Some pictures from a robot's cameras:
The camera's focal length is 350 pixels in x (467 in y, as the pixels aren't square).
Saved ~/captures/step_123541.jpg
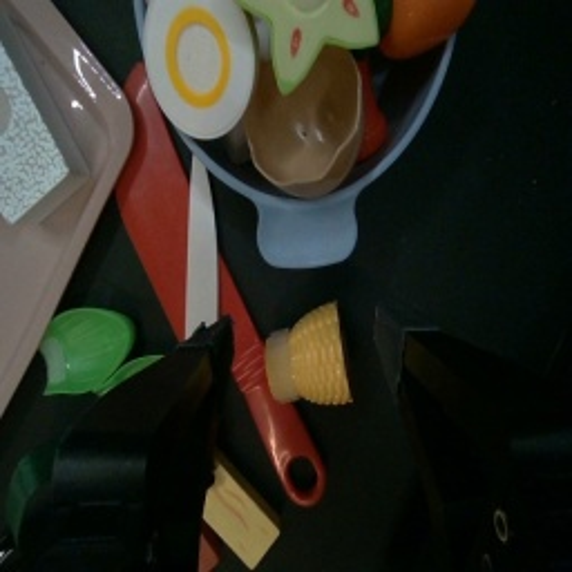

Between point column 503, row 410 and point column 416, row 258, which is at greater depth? point column 416, row 258
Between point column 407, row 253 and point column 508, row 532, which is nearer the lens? point column 508, row 532
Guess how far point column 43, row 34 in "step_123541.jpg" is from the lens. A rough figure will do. 18 cm
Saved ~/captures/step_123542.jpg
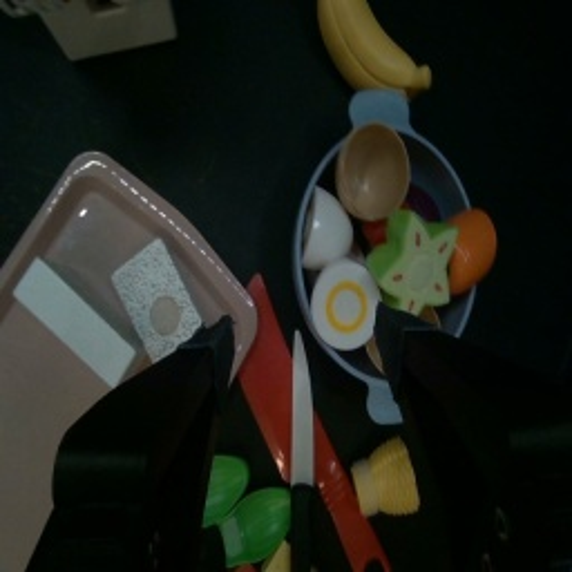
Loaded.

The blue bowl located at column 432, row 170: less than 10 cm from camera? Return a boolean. false
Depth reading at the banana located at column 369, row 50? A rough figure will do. 26 cm
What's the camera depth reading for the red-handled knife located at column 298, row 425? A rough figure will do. 26 cm
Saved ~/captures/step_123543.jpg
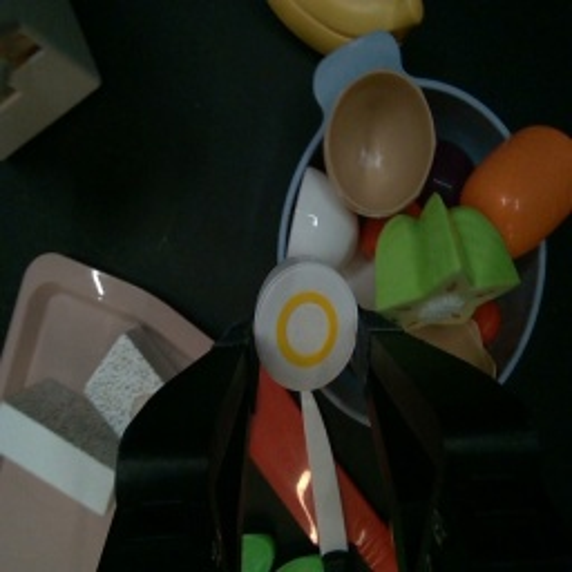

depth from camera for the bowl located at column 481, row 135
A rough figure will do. 18 cm
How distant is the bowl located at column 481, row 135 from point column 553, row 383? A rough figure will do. 13 cm
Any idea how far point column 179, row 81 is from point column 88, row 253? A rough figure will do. 10 cm
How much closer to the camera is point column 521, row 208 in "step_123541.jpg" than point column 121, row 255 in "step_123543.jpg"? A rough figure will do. 3 cm
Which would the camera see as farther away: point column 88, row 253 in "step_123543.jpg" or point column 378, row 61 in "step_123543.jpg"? point column 88, row 253 in "step_123543.jpg"
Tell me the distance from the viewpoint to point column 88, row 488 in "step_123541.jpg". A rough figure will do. 7 cm
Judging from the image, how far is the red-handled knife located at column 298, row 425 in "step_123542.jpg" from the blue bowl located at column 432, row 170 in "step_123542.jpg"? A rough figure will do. 17 cm
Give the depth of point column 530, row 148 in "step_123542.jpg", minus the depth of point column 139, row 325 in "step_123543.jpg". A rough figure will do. 8 cm
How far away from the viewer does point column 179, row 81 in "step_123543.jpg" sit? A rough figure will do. 22 cm
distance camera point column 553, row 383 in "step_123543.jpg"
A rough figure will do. 22 cm
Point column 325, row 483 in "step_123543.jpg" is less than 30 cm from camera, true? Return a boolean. true
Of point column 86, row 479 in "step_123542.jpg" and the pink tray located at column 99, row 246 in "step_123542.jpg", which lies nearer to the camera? point column 86, row 479 in "step_123542.jpg"
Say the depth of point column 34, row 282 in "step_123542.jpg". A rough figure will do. 21 cm
